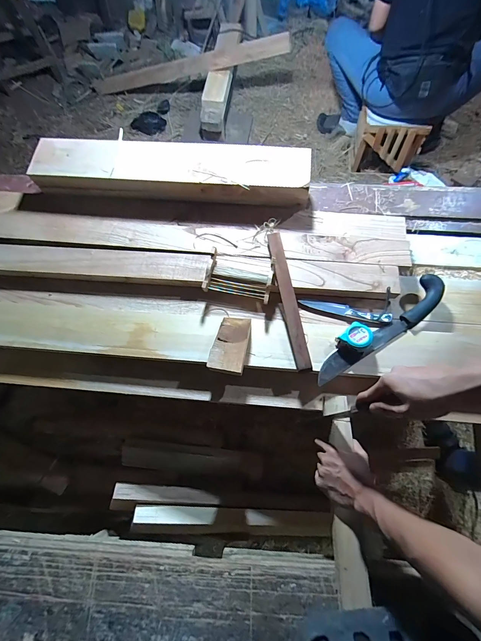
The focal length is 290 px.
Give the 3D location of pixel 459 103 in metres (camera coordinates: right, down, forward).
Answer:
(1.054, -1.047, 1.395)

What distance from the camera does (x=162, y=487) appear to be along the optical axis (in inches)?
28.47

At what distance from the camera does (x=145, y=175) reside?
0.69 meters

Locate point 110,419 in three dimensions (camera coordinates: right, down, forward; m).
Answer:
(-0.380, 0.290, 0.842)

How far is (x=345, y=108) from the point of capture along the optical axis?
1.56 meters

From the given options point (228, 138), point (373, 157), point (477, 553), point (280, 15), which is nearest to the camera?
point (477, 553)

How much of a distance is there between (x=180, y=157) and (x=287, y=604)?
92.7 cm

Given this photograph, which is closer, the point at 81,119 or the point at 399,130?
the point at 399,130

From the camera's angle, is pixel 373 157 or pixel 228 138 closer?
pixel 373 157

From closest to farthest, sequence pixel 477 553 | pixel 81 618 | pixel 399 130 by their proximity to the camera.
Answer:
pixel 477 553, pixel 81 618, pixel 399 130

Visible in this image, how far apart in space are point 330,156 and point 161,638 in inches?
75.79

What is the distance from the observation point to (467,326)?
0.66 metres

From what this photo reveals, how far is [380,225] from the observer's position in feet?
2.27

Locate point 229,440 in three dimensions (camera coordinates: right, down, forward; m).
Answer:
(-0.033, 0.354, 0.846)

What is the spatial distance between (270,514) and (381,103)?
162.3 centimetres

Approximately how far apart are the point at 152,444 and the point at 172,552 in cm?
31.3

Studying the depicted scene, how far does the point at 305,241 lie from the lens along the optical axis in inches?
26.91

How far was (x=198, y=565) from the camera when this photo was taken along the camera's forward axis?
0.51 meters

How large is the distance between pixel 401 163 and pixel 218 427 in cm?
156.0

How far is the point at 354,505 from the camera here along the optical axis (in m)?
0.48

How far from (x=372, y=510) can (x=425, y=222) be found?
0.69m

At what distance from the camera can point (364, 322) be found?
0.63 meters

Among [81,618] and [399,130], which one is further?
[399,130]
